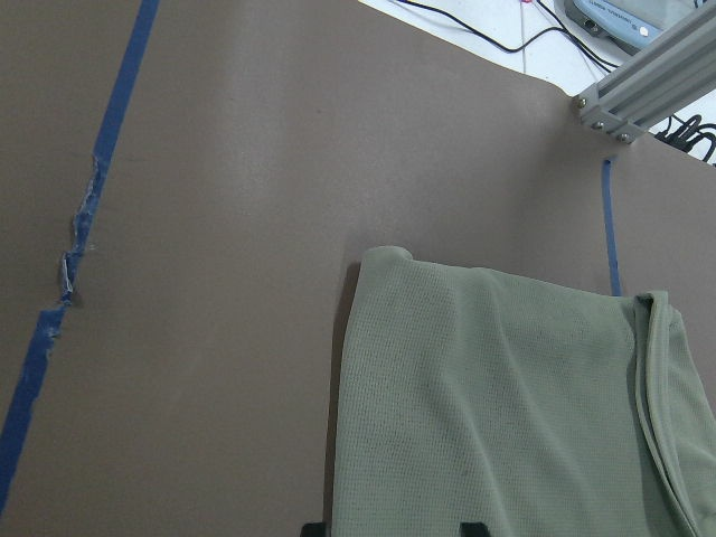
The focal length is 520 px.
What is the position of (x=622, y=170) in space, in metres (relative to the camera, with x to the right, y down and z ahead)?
(0.249, -0.095, 0.491)

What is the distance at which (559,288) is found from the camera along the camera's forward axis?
0.408 m

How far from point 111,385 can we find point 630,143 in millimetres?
498

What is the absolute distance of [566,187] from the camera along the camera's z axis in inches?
17.68

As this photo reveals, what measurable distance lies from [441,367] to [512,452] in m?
0.074

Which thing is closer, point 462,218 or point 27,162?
point 27,162

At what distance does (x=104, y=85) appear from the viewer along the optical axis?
0.301 meters

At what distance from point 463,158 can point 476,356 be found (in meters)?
0.156

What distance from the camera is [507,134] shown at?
43.7cm

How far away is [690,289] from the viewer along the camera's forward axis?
482mm

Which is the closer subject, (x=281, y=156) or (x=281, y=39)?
(x=281, y=156)

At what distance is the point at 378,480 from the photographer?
296mm

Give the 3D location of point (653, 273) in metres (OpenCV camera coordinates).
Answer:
(0.264, 0.002, 0.465)

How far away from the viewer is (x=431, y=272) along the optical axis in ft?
1.162

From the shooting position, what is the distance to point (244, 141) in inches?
12.95

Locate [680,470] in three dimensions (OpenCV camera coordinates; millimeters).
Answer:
(250, 154, 401)

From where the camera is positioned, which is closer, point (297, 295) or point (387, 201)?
point (297, 295)

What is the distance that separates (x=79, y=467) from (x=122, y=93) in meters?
0.206

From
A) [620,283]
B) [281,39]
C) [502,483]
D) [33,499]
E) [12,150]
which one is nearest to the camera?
[33,499]

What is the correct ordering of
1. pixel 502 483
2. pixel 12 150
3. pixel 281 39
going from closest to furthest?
pixel 12 150
pixel 502 483
pixel 281 39

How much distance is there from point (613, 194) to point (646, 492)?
0.252 m

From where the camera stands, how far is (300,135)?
34.8cm

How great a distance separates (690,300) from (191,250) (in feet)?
1.447
